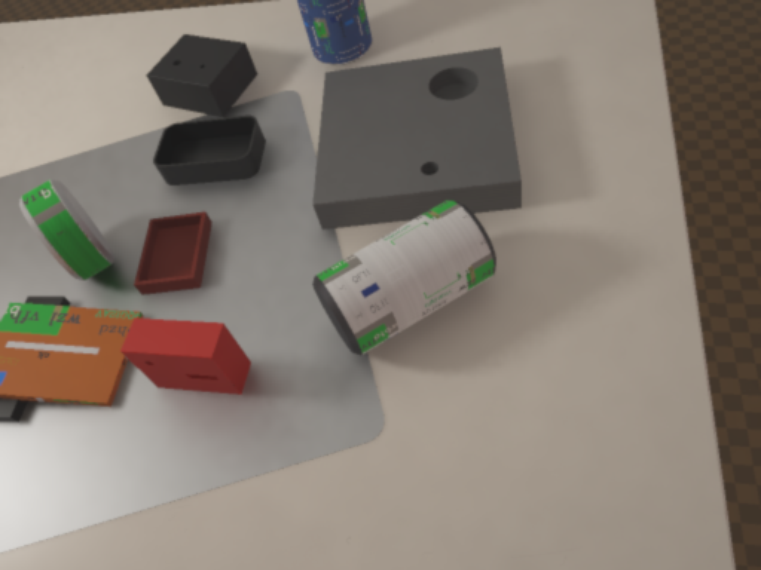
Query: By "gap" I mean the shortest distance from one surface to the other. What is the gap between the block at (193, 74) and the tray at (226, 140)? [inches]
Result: 1.2
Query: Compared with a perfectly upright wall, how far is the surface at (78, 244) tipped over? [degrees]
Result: 20
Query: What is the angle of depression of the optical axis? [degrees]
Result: 54
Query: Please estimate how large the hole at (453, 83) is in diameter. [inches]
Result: 1.8
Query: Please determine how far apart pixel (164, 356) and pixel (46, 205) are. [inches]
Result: 6.9
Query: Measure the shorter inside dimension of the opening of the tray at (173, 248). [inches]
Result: 1.8
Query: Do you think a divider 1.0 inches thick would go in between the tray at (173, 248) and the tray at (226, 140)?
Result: Yes
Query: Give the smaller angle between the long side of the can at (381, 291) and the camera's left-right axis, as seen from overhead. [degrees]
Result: 30
